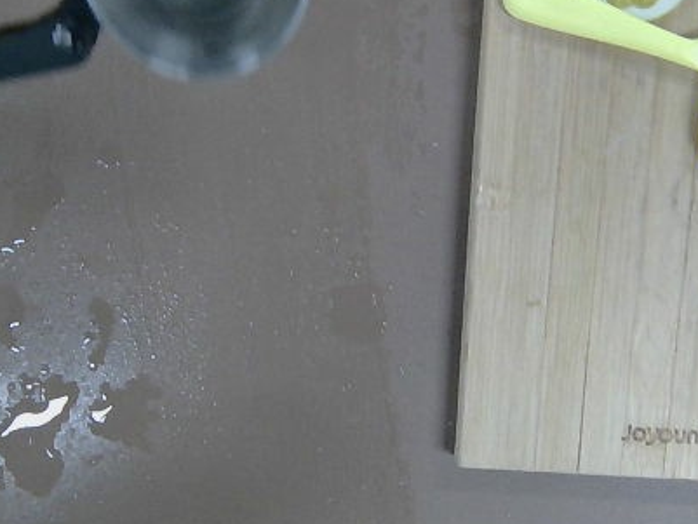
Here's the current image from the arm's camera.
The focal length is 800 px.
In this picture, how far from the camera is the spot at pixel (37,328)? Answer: 44.3cm
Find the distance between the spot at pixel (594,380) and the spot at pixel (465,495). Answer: 9.6cm
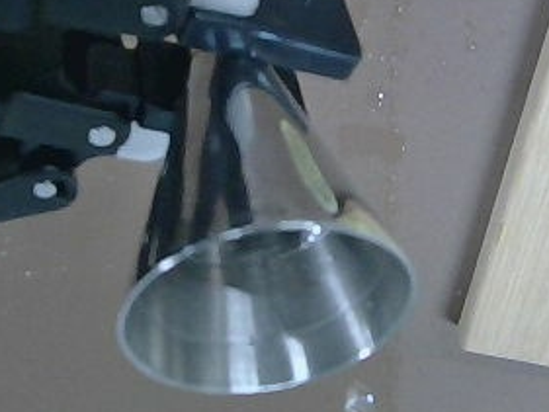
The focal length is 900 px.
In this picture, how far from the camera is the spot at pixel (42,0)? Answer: 14.7cm
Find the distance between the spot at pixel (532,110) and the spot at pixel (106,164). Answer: 18.1cm
